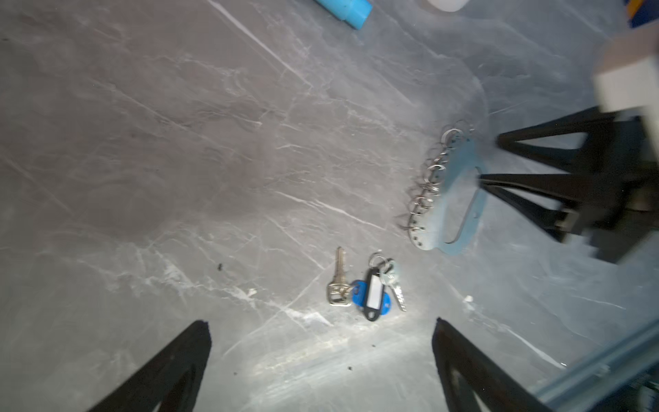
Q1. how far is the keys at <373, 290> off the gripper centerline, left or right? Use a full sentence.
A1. The left/right displacement of the keys at <373, 290> relative to the tool tip is 5.7 cm right.

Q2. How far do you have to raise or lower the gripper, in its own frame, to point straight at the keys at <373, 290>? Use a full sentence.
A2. The TCP, moving up or down in the tool frame to center on the keys at <373, 290>, needs to go 9.9 cm down.

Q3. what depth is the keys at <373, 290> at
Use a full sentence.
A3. In this image, the depth of the keys at <373, 290> is roughly 24.3 cm.

